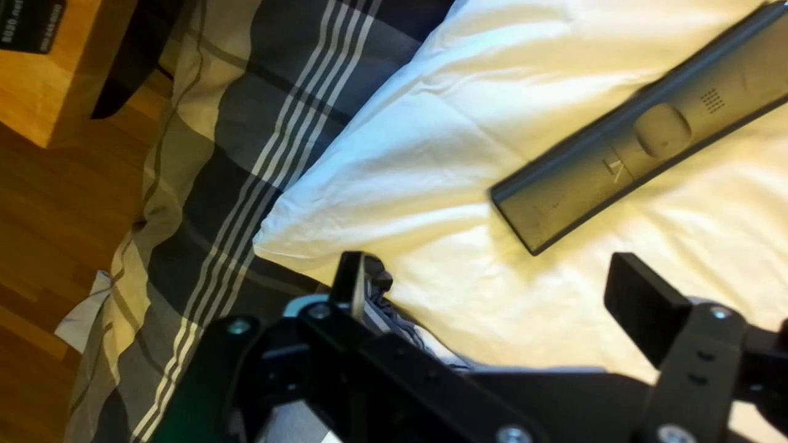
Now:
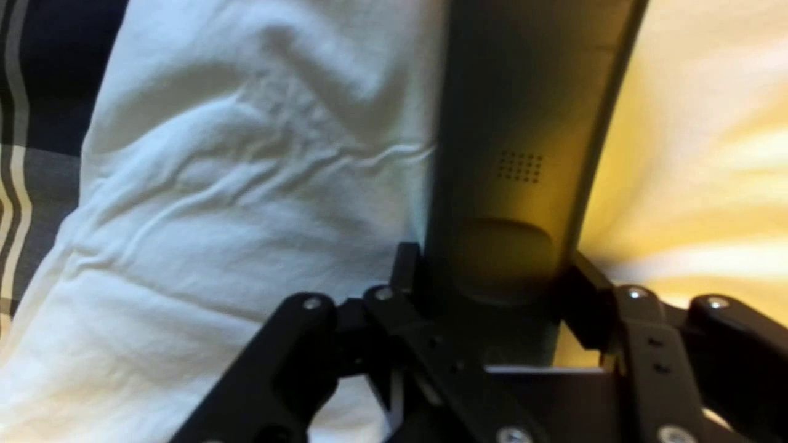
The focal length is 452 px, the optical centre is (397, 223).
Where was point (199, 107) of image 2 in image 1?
[529, 26]
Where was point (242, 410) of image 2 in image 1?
on the gripper
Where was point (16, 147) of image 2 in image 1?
[367, 15]
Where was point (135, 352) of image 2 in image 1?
[441, 147]
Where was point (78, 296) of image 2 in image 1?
[420, 110]
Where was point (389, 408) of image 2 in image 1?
on the gripper
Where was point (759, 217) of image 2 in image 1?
out of view
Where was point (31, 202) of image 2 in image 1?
[362, 51]
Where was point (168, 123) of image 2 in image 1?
[506, 30]
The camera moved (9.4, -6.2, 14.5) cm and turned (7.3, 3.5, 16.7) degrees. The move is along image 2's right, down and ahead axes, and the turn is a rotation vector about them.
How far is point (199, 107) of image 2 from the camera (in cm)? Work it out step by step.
Match in image 1: (529, 26)
Lens distortion: small
Without the rotation = (529, 26) rotated by (-7.3, -3.5, -16.7) degrees = (444, 69)
Shift in x = 444 - 199 = 245 px
Pixels from centre = 444 - 397 = 47 px
Depth = (focal length · move right - pixels from centre · move ahead) / shift = (452 · 9.4 - 47 · 14.5) / 245 = (4248.8 - 681.5) / 245 = 3567.3 / 245 = 14.6 cm
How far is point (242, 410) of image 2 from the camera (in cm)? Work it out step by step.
Match in image 1: it moves with the camera, so can't triangulate
Depth ≈ 8.3 cm
